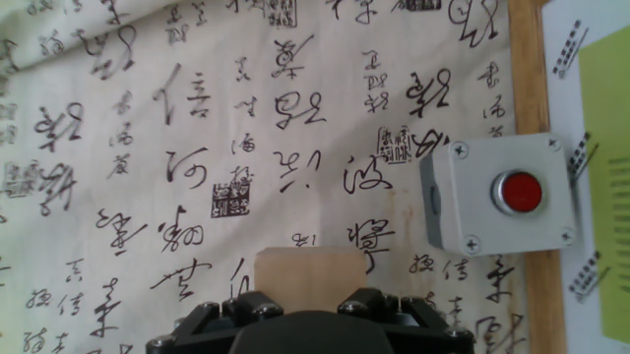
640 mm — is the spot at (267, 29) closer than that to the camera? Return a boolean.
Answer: True
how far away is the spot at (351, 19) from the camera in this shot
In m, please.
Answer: 0.376 m
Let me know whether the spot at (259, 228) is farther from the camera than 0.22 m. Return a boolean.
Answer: True
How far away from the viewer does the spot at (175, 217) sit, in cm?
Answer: 35.1 cm
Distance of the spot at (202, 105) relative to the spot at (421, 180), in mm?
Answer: 188 mm
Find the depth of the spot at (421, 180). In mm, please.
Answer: 355 mm
